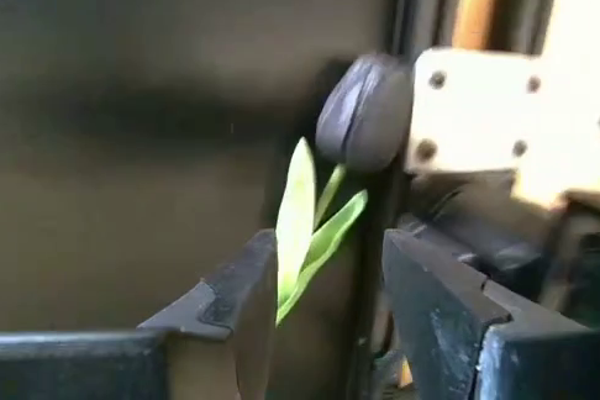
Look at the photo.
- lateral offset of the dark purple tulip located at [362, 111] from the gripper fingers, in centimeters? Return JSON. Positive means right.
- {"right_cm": 1.3}
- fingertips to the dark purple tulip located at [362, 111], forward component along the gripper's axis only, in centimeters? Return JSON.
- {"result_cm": 6.1}
